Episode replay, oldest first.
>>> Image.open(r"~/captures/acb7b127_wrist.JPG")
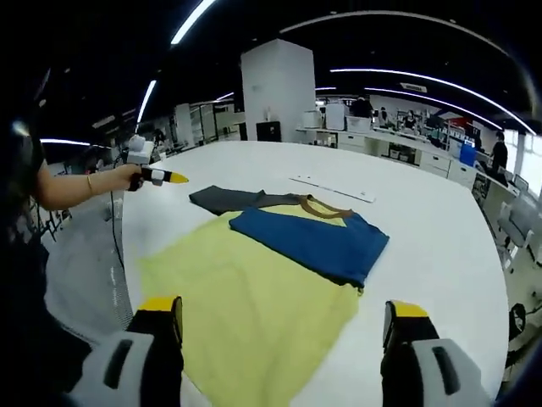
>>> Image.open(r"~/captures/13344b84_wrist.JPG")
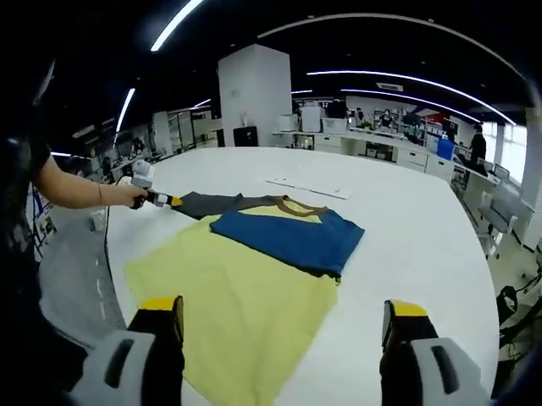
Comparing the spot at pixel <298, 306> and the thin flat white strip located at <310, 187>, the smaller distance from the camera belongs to the spot at pixel <298, 306>.
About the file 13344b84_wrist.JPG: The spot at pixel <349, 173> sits 67.8 centimeters from the camera.
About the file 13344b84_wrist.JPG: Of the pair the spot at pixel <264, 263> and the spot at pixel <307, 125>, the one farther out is the spot at pixel <307, 125>.
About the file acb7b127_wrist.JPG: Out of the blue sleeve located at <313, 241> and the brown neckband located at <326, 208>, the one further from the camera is the brown neckband.
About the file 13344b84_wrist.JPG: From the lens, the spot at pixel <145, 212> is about 49.9 centimeters away.
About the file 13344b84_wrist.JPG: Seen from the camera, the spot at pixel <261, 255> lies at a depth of 30.8 centimeters.
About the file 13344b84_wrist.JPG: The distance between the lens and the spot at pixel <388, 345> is 6.1 centimeters.
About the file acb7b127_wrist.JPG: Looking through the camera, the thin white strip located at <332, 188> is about 52.2 centimeters away.
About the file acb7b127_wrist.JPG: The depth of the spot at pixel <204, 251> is 31.8 centimeters.
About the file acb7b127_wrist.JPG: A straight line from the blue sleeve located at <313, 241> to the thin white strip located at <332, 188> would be 26.2 centimeters long.
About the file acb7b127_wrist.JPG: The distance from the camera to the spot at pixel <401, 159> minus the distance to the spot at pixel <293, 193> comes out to 313.6 centimeters.
